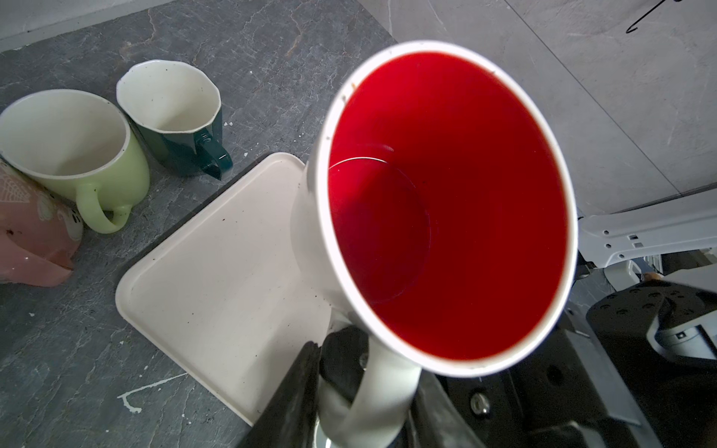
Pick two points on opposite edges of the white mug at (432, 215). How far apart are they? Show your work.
Physical size ≈ 7.9 cm
Endpoints: (406, 43), (457, 376)
Apparent size = √((457 - 406)² + (376 - 43)²) = 337 px
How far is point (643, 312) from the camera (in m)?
0.162
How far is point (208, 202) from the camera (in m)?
0.334
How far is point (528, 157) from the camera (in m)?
0.085
